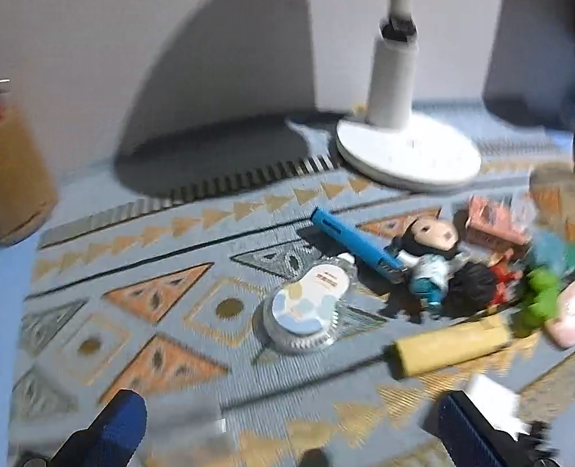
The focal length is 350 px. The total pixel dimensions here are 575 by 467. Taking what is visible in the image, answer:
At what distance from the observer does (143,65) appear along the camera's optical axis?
1.015 feet

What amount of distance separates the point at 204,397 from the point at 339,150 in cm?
26.6

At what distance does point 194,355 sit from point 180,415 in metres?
0.038

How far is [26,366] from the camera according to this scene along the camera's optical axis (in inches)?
7.14

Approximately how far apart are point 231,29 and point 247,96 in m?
0.084

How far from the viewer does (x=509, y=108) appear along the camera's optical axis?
45.4cm

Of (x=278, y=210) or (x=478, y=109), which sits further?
(x=478, y=109)

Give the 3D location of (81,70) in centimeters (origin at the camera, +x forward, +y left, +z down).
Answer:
(28.4, 20.6, -17.7)

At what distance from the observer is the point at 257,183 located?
1.038 feet

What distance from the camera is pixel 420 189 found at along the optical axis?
299mm

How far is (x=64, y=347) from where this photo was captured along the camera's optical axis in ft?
0.637

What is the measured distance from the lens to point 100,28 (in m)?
0.264

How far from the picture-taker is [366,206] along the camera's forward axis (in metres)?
0.288

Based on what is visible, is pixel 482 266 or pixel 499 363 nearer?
pixel 499 363

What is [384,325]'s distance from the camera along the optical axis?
0.204 meters

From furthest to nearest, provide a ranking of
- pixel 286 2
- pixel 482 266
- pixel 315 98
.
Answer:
pixel 315 98, pixel 286 2, pixel 482 266

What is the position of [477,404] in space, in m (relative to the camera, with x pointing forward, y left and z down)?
(0.136, -0.094, 0.080)

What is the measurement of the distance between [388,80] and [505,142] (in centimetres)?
20.6

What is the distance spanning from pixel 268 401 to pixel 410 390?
0.080 metres

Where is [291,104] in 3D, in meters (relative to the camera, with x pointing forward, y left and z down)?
(0.395, -0.005, -0.155)

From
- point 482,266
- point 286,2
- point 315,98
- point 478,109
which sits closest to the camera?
point 482,266

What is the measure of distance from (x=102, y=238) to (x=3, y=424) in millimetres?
175

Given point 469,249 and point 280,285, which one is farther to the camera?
point 469,249
